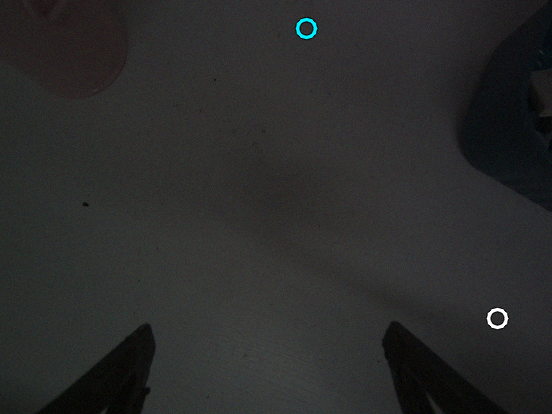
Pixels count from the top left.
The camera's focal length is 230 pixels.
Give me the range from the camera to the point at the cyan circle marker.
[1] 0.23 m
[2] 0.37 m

1

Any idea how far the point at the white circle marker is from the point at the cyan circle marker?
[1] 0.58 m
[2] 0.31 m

2

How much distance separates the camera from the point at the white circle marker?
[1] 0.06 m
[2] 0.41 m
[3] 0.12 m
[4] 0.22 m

4

